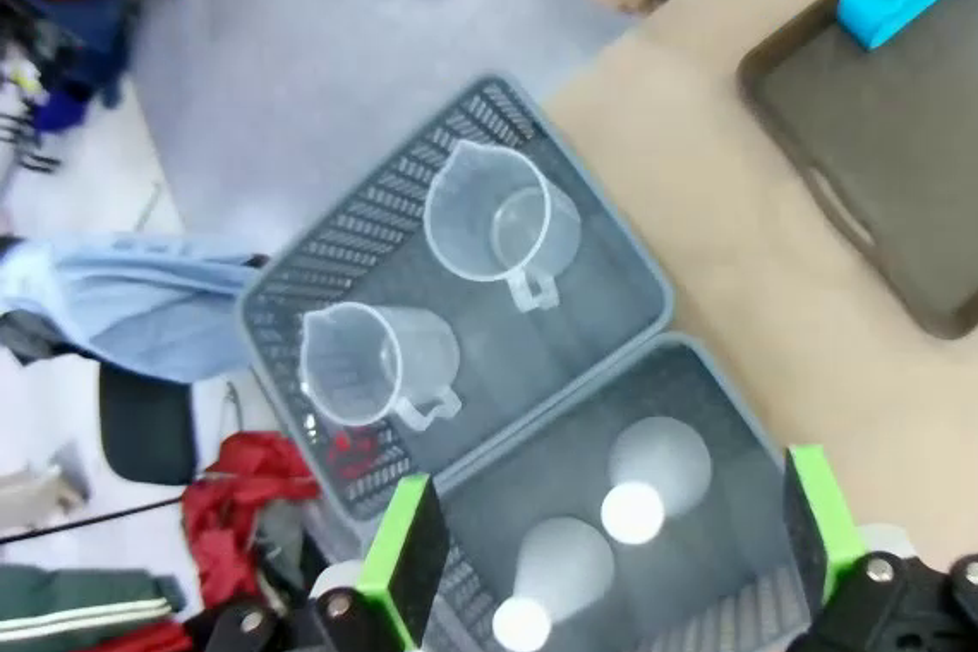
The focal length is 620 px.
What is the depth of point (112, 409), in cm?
135.9
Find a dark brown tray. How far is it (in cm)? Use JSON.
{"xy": [944, 146], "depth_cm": 44.0}
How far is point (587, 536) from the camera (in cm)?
50.3
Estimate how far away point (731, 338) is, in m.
0.497
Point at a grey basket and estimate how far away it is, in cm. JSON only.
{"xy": [368, 254], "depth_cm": 55.3}
